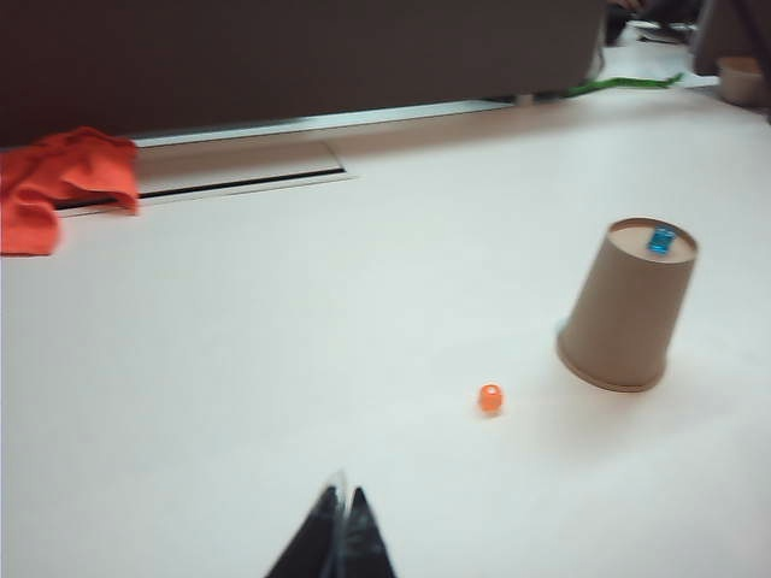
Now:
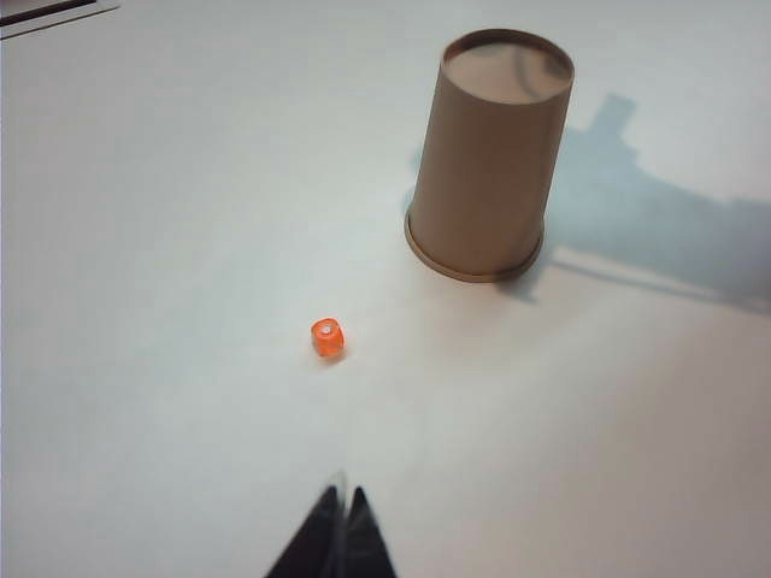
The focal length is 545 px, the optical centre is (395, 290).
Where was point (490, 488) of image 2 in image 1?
[611, 527]
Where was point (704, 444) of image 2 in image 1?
out of view
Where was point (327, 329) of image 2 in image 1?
[492, 391]
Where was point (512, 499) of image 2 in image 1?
[627, 539]
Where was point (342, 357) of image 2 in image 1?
[499, 414]
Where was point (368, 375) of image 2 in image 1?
[522, 432]
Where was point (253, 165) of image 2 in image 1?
[447, 283]
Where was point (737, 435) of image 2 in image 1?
out of view
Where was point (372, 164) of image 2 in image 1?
[533, 297]
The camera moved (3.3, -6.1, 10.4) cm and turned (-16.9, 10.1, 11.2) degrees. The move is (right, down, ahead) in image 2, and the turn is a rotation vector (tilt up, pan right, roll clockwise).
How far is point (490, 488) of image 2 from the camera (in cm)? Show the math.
Match in image 1: (611, 527)
Lens distortion: small
Without the rotation = (611, 527) rotated by (16.9, -10.1, -11.2) degrees = (518, 315)
Parallax in y = 315 - 488 = -173 px
Pixels from centre = 315 - 290 = 25 px
Depth = (focal length · move down - pixels from centre · move ahead) / parallax = (545 · (-6.1) - 25 · 10.4) / (-173) = (-3324.5 - 260) / (-173) = -3584.5 / (-173) = 20.7 cm
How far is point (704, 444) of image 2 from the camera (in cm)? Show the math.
Match in image 1: out of view, so can't triangulate
Estimated depth ≈ 22.2 cm
